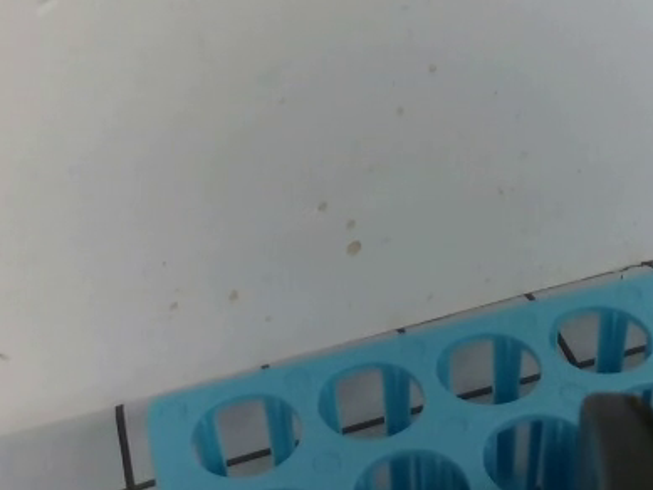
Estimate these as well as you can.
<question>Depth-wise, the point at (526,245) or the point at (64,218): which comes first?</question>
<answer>The point at (64,218).</answer>
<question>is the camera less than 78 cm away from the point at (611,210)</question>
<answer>Yes.</answer>
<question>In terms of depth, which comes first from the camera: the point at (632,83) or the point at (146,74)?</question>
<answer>The point at (146,74).</answer>
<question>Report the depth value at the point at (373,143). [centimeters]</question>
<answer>About 33.3 cm.</answer>
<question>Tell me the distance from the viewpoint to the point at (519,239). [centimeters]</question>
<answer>About 36.8 cm.</answer>
